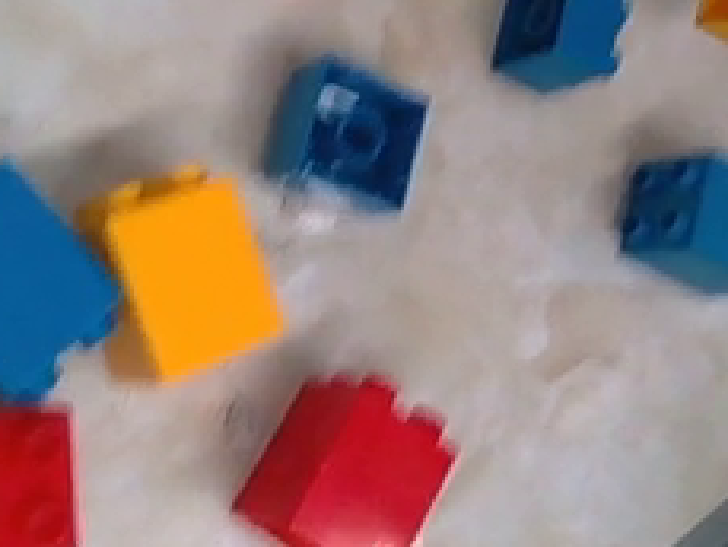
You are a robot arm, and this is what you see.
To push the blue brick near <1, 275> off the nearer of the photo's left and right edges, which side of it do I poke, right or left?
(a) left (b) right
b
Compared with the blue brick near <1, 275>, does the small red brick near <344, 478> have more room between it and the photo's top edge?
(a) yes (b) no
a
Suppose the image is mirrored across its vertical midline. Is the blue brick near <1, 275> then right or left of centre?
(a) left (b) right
b
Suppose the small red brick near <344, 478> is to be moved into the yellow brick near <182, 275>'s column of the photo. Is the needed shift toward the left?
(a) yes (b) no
a
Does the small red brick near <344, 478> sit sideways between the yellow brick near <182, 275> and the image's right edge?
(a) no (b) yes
b
